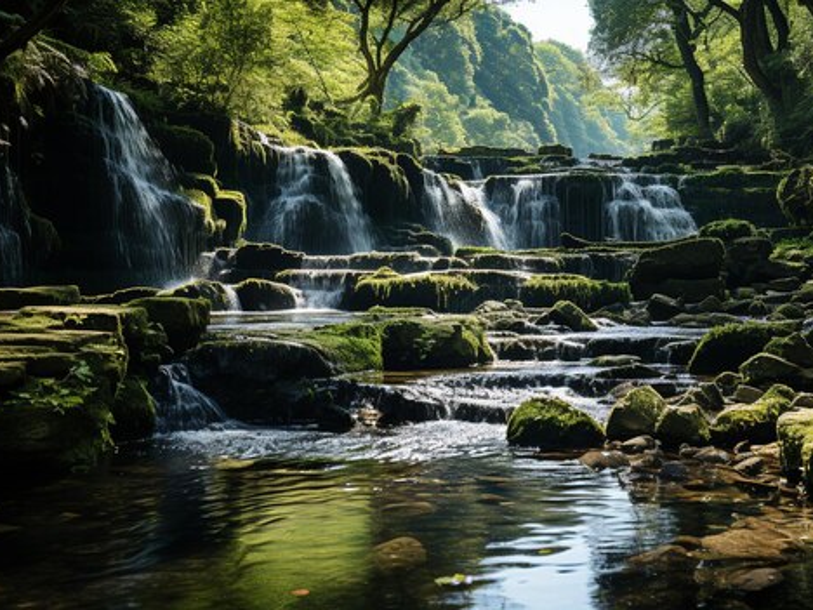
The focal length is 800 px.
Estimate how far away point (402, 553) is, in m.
4.44
